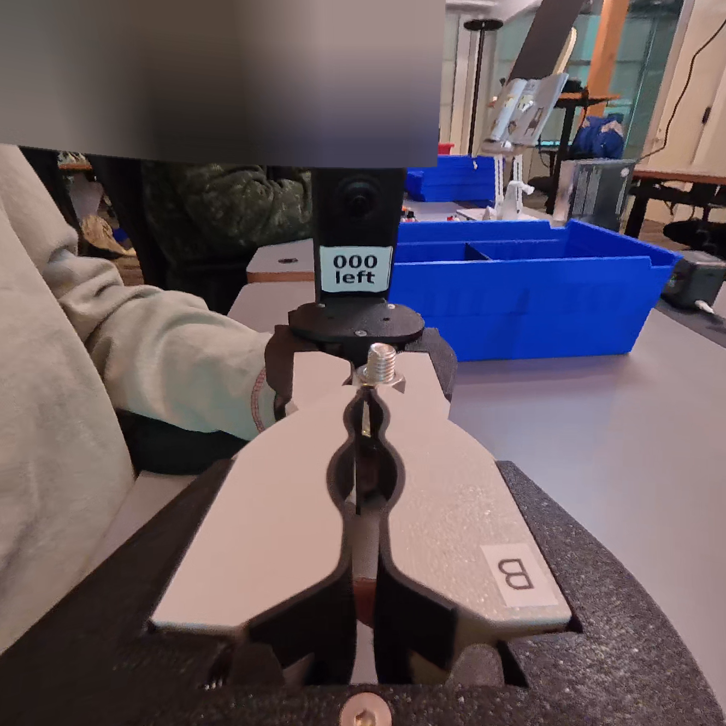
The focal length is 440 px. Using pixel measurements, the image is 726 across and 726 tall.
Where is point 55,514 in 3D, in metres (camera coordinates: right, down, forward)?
(-0.164, 0.083, 0.229)

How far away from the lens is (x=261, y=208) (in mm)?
880

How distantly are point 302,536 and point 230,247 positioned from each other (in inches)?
35.84

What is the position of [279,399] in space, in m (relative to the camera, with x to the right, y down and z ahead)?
(-0.035, 0.017, 0.185)

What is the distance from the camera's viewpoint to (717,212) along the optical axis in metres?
3.64

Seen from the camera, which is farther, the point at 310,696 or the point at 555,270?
the point at 555,270

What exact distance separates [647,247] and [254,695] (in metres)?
0.53

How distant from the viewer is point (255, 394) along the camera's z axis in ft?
0.91

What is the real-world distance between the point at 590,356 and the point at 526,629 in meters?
0.46

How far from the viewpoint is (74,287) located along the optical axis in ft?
1.16

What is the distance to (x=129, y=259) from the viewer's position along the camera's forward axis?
3396mm

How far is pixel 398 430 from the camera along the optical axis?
104 mm

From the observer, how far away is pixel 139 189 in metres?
0.91

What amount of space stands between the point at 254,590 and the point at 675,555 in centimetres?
26.1

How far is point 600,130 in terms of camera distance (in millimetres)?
4346

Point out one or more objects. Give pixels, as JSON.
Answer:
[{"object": "nut", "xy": [379, 377]}]
